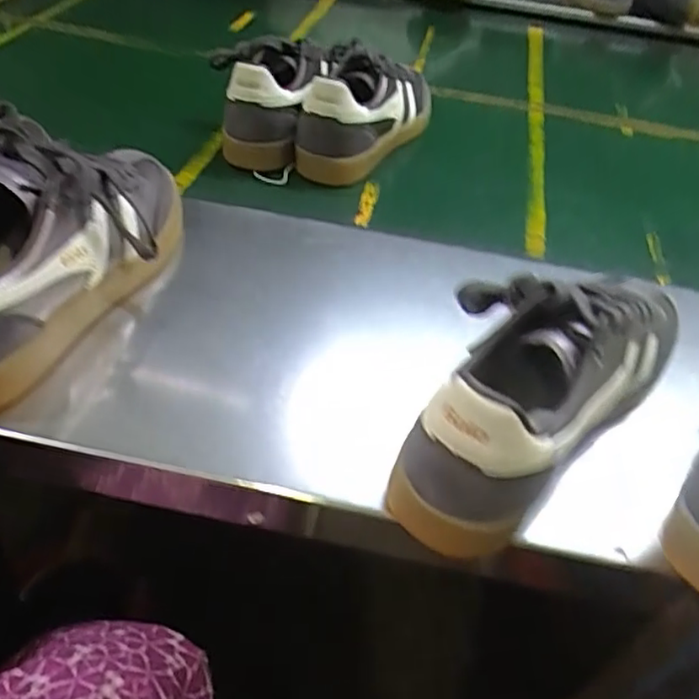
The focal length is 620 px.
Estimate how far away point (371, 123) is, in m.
0.600
